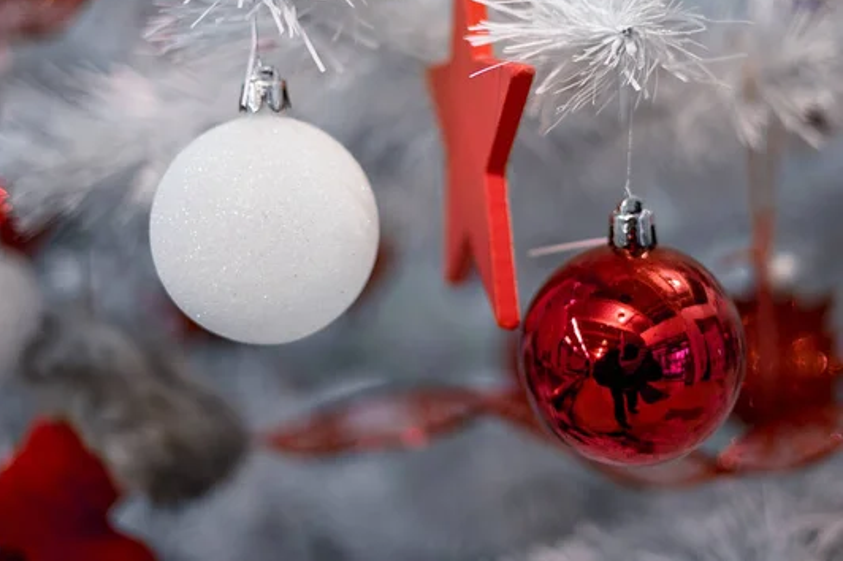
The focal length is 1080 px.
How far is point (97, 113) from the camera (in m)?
0.365
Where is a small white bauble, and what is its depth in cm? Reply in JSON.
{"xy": [265, 230], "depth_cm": 26.8}
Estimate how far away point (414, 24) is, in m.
0.351
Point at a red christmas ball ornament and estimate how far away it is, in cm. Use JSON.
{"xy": [631, 347], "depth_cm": 26.2}
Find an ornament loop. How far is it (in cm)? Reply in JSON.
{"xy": [633, 227], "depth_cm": 28.3}
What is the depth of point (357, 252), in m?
0.278
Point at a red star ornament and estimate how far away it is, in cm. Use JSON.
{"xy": [479, 140], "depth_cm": 28.6}
